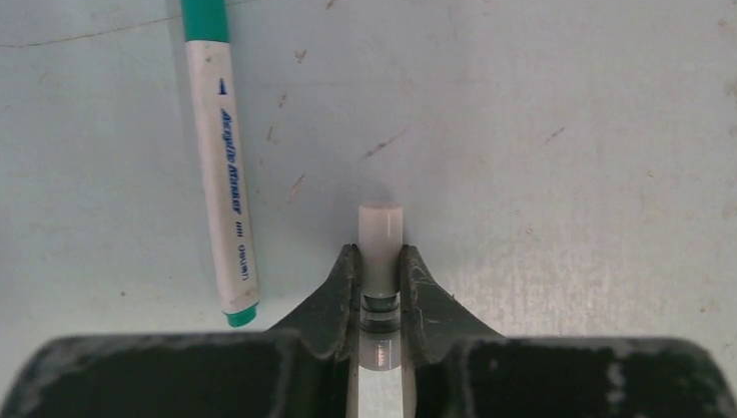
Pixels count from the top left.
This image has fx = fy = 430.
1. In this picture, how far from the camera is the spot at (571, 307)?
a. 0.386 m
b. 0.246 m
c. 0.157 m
c
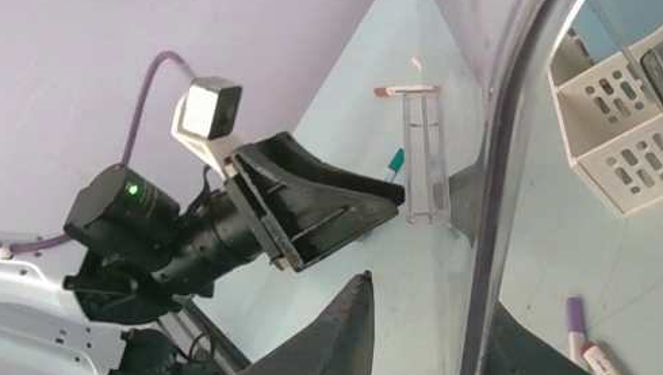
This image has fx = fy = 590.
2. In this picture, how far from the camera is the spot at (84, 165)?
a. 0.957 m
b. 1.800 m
a
